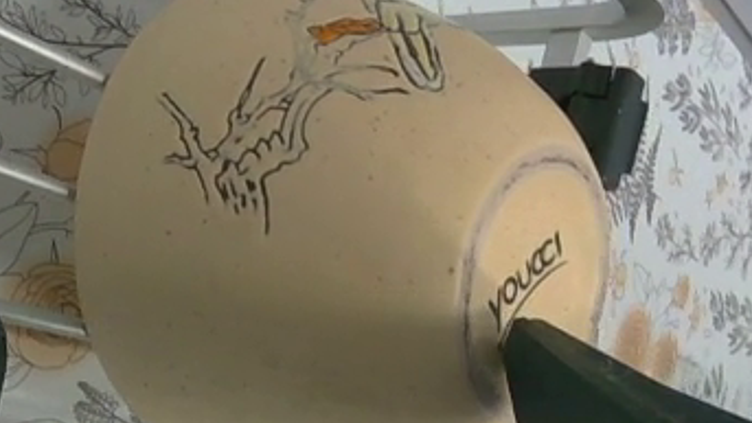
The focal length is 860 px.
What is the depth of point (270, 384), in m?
0.143
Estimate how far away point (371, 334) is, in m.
0.136
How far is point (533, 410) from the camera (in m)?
0.136
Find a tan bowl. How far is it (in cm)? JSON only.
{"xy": [329, 191], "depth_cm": 13.6}
